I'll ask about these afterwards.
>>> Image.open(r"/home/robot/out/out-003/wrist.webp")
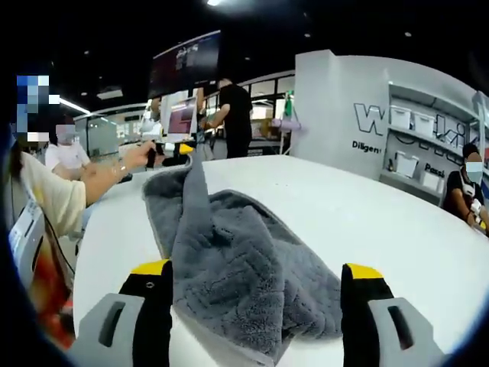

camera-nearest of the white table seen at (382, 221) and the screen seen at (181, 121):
the white table
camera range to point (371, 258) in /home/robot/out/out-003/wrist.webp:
0.213 meters
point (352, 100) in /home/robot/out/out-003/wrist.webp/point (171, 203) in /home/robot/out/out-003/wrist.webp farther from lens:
point (352, 100) in /home/robot/out/out-003/wrist.webp
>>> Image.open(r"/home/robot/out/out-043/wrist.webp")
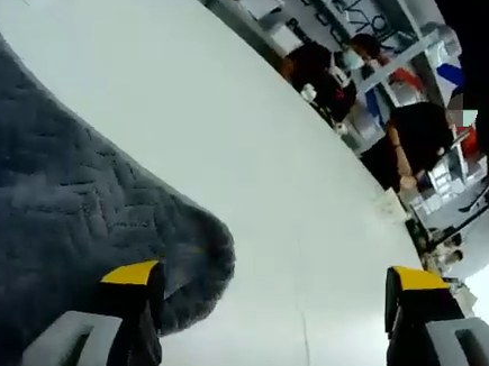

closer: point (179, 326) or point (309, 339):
point (179, 326)
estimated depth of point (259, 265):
0.221 meters
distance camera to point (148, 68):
0.252 meters
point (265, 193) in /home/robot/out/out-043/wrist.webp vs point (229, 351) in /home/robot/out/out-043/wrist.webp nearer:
point (229, 351) in /home/robot/out/out-043/wrist.webp
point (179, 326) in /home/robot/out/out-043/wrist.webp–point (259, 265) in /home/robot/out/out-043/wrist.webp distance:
0.106 meters
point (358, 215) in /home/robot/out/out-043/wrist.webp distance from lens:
0.542 meters
